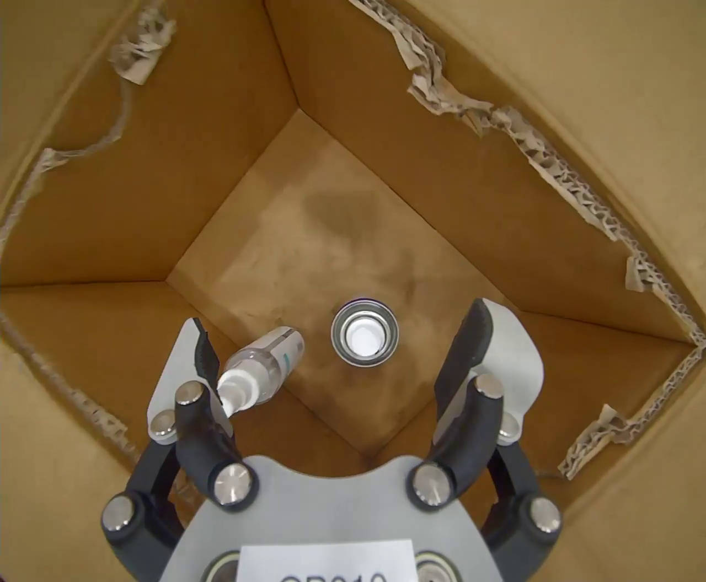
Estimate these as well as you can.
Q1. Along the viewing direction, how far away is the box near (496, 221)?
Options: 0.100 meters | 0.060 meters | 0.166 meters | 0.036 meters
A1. 0.166 meters

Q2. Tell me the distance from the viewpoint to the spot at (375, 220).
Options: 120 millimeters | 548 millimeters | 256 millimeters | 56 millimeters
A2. 256 millimeters

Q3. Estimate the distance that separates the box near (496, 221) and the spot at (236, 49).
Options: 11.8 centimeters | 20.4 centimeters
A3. 20.4 centimeters

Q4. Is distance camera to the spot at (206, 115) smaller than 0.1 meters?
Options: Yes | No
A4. No

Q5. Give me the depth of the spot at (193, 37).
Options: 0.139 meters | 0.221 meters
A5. 0.139 meters

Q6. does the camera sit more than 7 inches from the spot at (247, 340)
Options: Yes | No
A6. Yes

